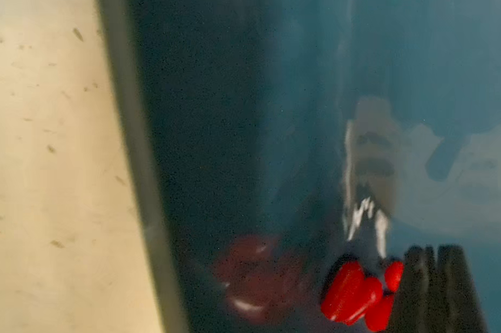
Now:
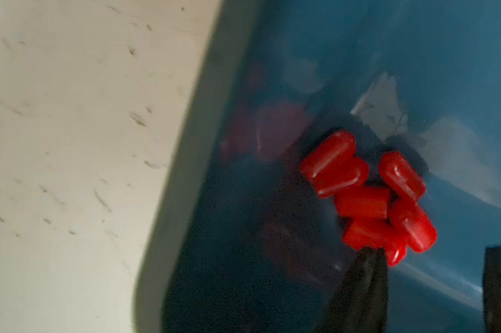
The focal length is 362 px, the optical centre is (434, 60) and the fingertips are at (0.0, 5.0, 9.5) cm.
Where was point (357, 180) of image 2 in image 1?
[375, 297]
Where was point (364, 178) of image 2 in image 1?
[380, 292]
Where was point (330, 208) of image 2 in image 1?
[365, 324]
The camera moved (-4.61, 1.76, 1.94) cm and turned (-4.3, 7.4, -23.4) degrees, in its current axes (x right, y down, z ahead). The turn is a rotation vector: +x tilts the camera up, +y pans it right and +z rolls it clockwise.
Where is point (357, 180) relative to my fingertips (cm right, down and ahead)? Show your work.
Match in image 1: (375, 297)
Lens distortion: small
Corrected for the turn = (375, 297) rotated by (4.3, -7.4, 23.4) degrees = (245, 219)
Disparity in x = 245 - 357 = -112 px
Pixels from centre = 245 - 434 = -189 px
Depth = (focal length * move right - pixels from centre * move ahead) / disparity = (362 * (-4.61) - (-189) * 1.94) / (-112) = (-1668.82 - (-366.66)) / (-112) = -1302.16 / (-112) = 11.6 cm
Right of the camera ~ -2.5 cm
Down from the camera ~ 3.6 cm
Offset = (right, down, depth) - fingertips = (-2.5, 3.6, 11.6) - (0.0, 5.0, 9.5) = (-2.5, -1.4, 2.1) cm
Would closing now pinch that exact spot? no
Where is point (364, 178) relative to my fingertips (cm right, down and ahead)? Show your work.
Match in image 1: (380, 292)
Lens distortion: small
Corrected for the turn = (380, 292) rotated by (4.3, -7.4, 23.4) degrees = (252, 216)
Disparity in x = 252 - 364 = -112 px
Pixels from centre = 252 - 434 = -182 px
Depth = (focal length * move right - pixels from centre * move ahead) / disparity = (362 * (-4.61) - (-182) * 1.94) / (-112) = (-1668.82 - (-353.08)) / (-112) = -1315.74 / (-112) = 11.7 cm
Right of the camera ~ -2.3 cm
Down from the camera ~ 3.6 cm
Offset = (right, down, depth) - fingertips = (-2.3, 3.6, 11.7) - (0.0, 5.0, 9.5) = (-2.3, -1.4, 2.2) cm
Would closing now pinch that exact spot? no
